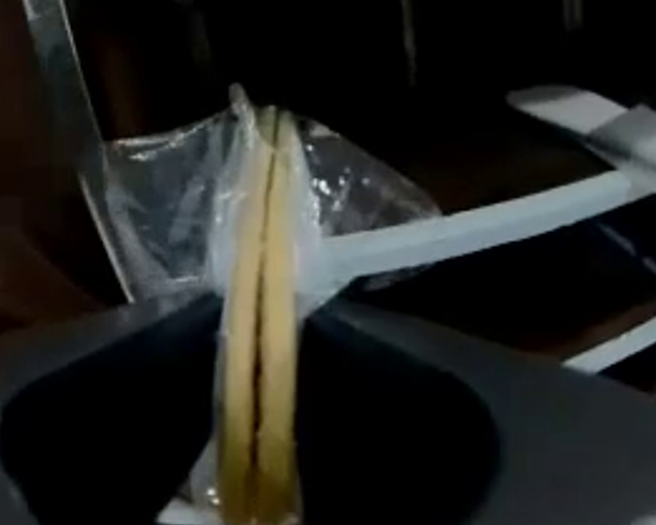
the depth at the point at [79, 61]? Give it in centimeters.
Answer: 16.8
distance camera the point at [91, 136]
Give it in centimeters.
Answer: 19.5
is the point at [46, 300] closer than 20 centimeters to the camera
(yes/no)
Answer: No
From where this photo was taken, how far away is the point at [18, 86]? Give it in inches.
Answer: 7.5
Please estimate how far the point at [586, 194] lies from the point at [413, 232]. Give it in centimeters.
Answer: 17.1
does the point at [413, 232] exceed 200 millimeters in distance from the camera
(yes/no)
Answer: Yes
